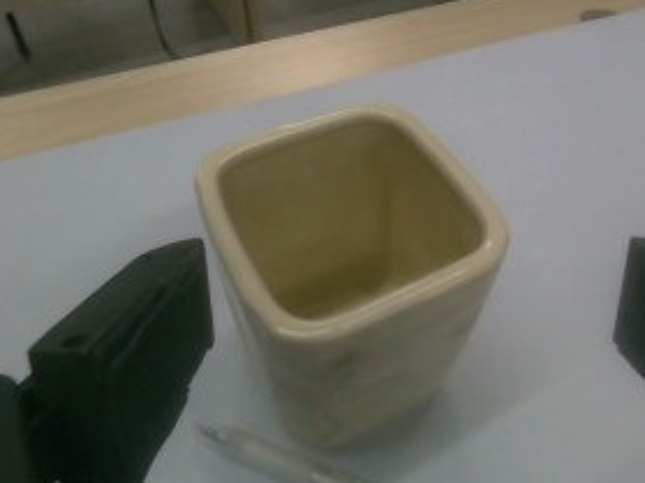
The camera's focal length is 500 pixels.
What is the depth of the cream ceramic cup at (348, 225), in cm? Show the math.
Real size ≈ 11.9 cm
Edges: (301, 125), (429, 395)
Size in the image = √((429 − 301)² + (395 − 125)²) = 299 px
Depth = focal length × real size ÷ size in the image = 500 × 11.9 ÷ 299 = 19.9 cm
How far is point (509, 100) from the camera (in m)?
0.36
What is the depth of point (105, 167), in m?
0.30
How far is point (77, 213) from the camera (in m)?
0.28
